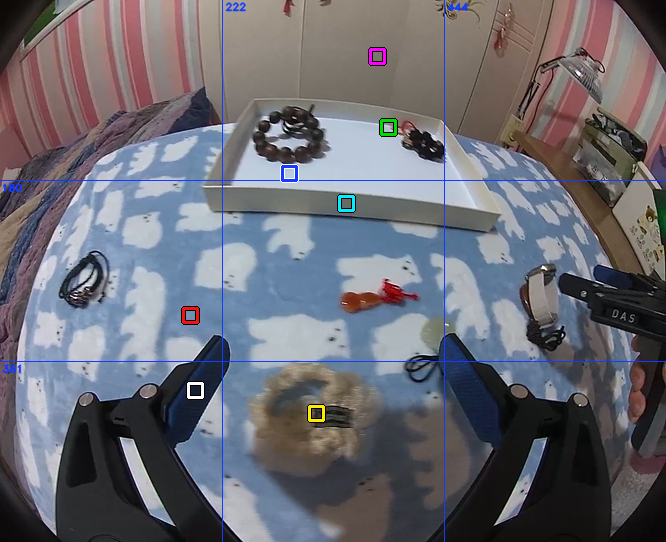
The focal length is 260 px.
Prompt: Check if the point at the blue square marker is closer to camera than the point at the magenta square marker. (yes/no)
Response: Yes

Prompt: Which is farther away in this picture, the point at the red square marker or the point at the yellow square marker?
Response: Of the point at the red square marker and the point at the yellow square marker, the camera is farther from the point at the red square marker.

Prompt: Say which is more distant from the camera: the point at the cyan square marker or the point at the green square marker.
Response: When the point at the cyan square marker and the point at the green square marker are compared by camera distance, the farther is the point at the green square marker.

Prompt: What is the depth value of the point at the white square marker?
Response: In camera coordinates, the point at the white square marker has a depth of 7.4 centimetres.

